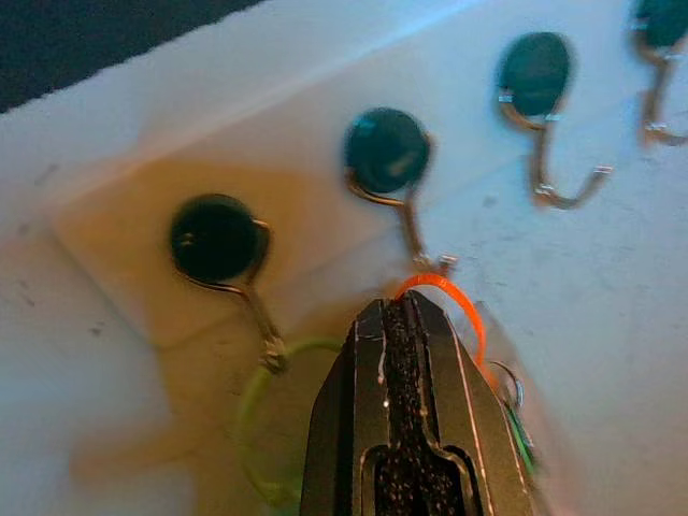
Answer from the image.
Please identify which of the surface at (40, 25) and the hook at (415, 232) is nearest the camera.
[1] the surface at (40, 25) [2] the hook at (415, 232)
1

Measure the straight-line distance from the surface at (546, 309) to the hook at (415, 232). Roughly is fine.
6 cm

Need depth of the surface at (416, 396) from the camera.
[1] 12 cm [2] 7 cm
2

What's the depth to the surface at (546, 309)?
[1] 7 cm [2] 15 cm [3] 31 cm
2

